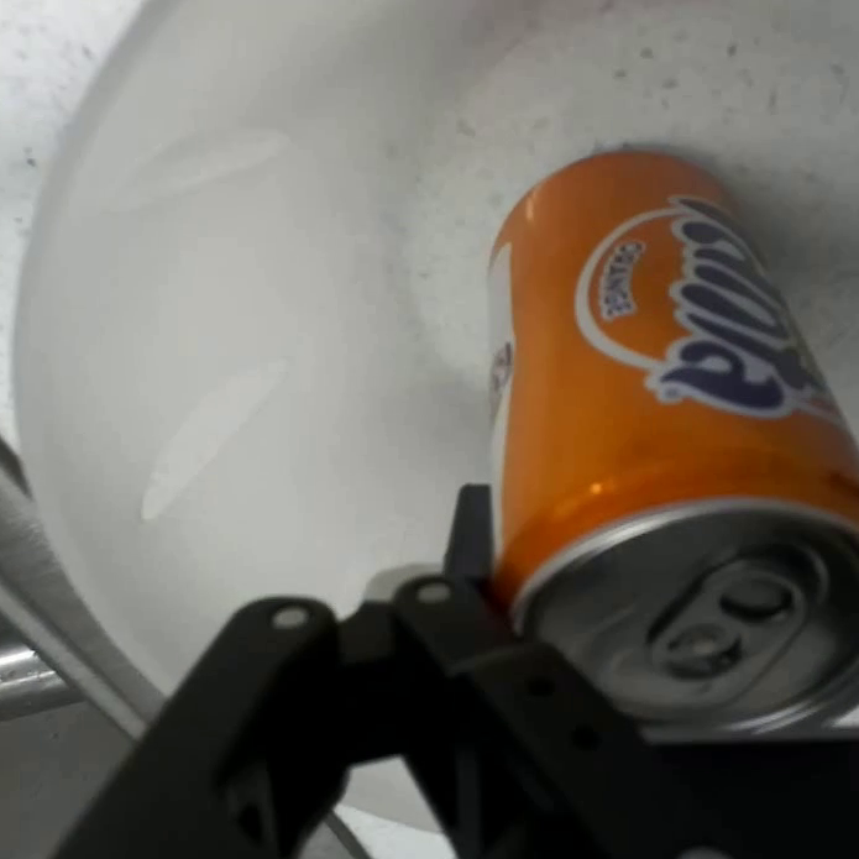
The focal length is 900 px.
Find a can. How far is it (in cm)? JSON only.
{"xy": [697, 539], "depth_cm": 11.8}
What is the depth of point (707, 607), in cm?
12.7
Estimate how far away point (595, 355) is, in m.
0.138
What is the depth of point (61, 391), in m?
0.125
